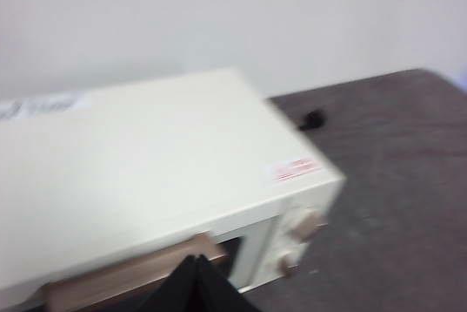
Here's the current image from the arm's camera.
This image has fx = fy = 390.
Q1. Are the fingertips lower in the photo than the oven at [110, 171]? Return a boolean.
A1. true

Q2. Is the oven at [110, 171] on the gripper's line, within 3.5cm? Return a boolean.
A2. false

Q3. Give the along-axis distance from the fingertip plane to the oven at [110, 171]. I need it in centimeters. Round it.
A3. 22cm

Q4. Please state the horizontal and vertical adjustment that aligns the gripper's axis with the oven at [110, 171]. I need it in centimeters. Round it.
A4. 8cm left, then 4cm down

